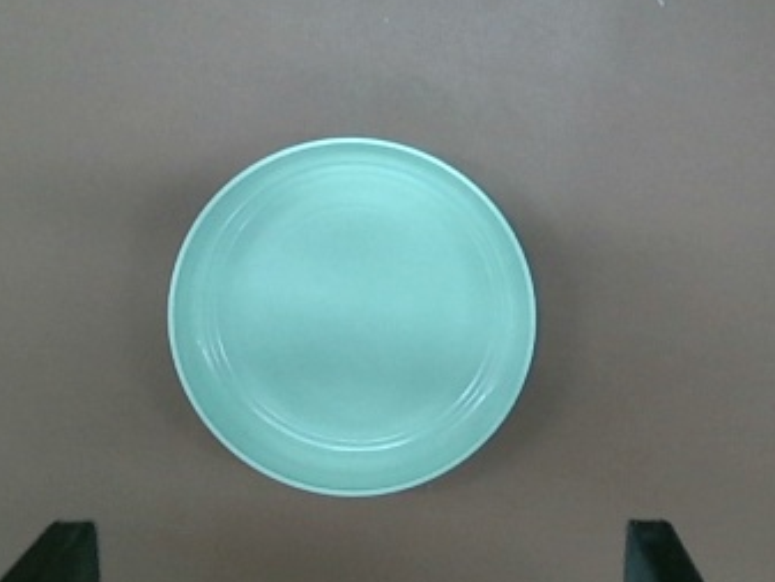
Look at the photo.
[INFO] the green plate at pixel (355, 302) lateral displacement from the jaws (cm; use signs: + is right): -2.7
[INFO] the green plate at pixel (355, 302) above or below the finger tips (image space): above
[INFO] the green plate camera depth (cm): 50.1
